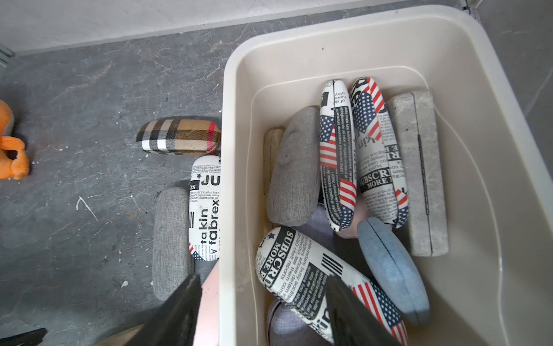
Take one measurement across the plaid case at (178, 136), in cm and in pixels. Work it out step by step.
Actual span ≈ 6.8 cm
Opposite edges: (178, 116), (178, 154)
Span in the image = 154 − 116 = 38 px
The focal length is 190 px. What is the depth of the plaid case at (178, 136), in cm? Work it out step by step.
Depth = focal length × actual span / span in the image = 190 × 6.8 / 38 = 34.0 cm
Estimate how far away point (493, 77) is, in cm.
15.1
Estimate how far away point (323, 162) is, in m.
0.209
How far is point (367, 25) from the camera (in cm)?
18.3
